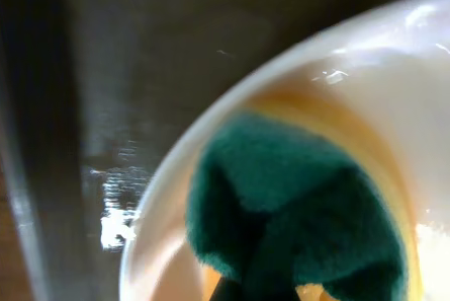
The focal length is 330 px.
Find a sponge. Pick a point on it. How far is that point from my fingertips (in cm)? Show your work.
Where the fingertips would meet: pixel (255, 277), depth ≈ 9.5 cm
Sponge: pixel (292, 219), depth ≈ 8.6 cm
Forward = object depth - fingertip depth = 8.6 - 9.5 = -0.9 cm
Right of the fingertips ≈ 1.0 cm
Down from the fingertips ≈ -1.8 cm
Straight-line distance = √(forward² + right² + down²) = √((-0.9)² + 1.0² + (-1.8)²) = 2.2 cm
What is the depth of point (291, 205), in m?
0.09
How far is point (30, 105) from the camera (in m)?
0.10
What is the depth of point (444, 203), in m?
0.10
